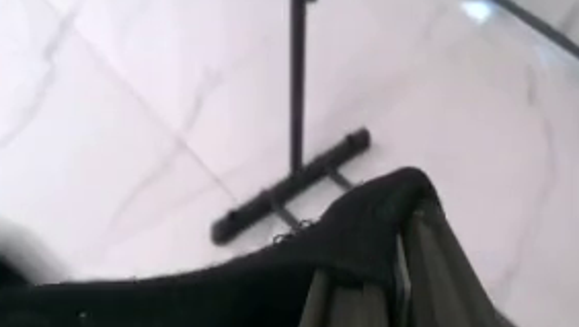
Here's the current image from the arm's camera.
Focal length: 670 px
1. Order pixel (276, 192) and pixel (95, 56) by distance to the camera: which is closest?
pixel (276, 192)
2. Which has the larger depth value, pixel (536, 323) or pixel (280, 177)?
pixel (280, 177)
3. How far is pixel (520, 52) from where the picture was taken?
roughly 1.64 metres
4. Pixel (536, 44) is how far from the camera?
roughly 1.65 metres
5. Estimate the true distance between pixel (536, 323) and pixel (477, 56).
roughly 0.71 metres
